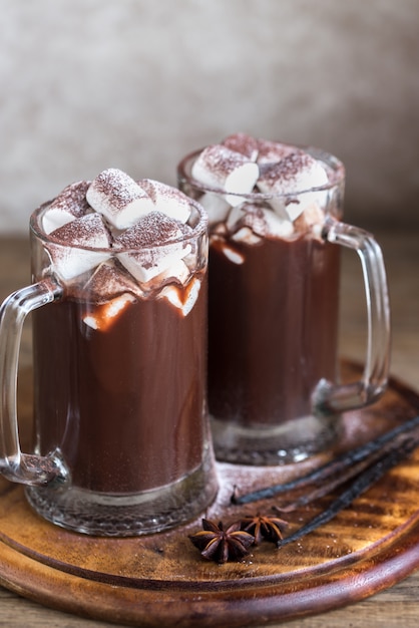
The image puts the glass mug at x=286, y=320 at a depth of 73.0 cm.
The star anise pod at x=222, y=542 lies at a distance from the white marshmallow at x=152, y=246 of about 13.1 cm.
The vector from the vanilla bean pod at x=340, y=478 to the glass mug at x=286, y=320 has a length of 7.9 cm.
Along the camera's viewing axis, the star anise pod at x=222, y=542 is 65.4 cm out.
